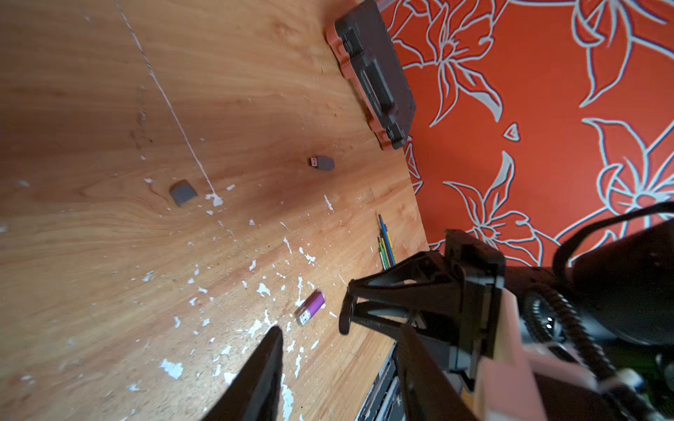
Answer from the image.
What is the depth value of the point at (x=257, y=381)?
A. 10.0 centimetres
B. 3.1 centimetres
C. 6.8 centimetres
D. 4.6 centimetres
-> C
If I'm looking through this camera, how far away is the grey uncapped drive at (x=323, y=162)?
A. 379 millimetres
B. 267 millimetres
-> A
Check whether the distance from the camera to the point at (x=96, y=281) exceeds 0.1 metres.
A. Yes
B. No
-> A
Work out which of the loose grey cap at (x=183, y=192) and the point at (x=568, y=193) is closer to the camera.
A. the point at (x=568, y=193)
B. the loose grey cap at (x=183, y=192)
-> B
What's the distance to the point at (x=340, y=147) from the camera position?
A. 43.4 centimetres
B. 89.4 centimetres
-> A
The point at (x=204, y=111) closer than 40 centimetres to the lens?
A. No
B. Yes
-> B
